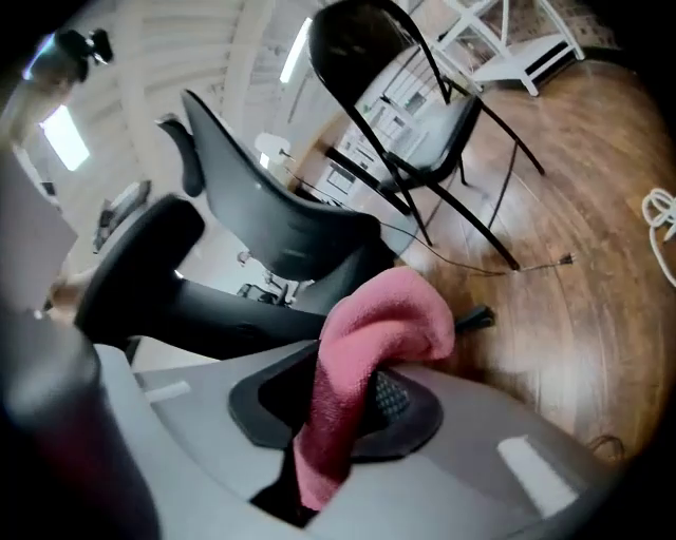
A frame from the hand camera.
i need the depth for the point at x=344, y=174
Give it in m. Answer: 4.826 m
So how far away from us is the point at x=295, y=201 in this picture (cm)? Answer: 24.6 cm
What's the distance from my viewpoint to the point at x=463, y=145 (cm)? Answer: 27.1 cm
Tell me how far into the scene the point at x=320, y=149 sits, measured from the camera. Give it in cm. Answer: 66.8 cm
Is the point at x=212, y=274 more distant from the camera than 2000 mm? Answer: yep
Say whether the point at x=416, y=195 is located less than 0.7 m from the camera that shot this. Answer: nope
